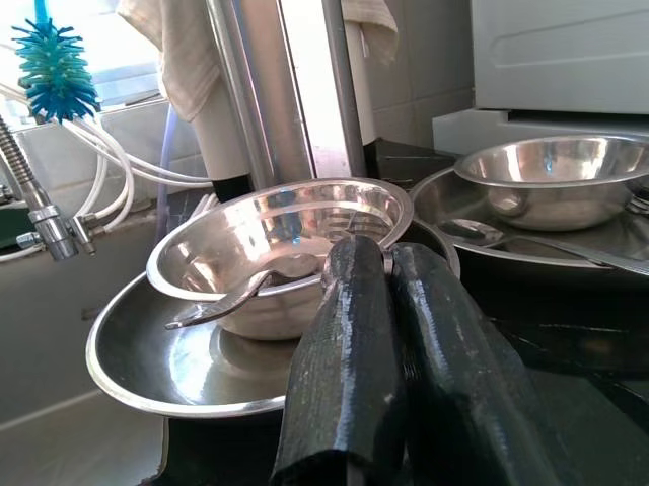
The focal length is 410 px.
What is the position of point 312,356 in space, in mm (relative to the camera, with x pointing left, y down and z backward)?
(2, 18, -61)

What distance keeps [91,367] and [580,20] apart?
466 mm

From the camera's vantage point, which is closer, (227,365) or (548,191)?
(227,365)

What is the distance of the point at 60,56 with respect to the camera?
1.192ft

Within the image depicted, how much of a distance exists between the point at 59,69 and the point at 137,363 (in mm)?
307

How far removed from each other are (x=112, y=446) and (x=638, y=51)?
0.667 meters

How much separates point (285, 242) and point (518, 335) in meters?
0.138

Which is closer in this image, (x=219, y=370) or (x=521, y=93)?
(x=219, y=370)

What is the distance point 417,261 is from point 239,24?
29.6cm

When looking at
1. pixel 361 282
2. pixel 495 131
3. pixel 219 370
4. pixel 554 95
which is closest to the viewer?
pixel 361 282

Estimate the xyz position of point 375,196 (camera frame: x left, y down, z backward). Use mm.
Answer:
(-28, -22, -231)

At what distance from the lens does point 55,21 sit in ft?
1.216

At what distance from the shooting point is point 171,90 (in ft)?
1.324

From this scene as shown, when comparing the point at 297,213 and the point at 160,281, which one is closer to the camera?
the point at 160,281

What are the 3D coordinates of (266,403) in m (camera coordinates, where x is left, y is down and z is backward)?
(0.019, 0.054, -0.131)

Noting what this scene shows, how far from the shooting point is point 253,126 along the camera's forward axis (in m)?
0.345

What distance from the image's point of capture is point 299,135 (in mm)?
346

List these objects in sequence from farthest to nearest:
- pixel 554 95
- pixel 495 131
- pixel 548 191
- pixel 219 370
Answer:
1. pixel 495 131
2. pixel 554 95
3. pixel 548 191
4. pixel 219 370

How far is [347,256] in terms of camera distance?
84 mm

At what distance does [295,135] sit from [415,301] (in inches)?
11.53

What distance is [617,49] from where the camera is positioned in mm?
352

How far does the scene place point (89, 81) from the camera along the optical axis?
380mm

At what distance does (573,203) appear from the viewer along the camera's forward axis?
9.39 inches
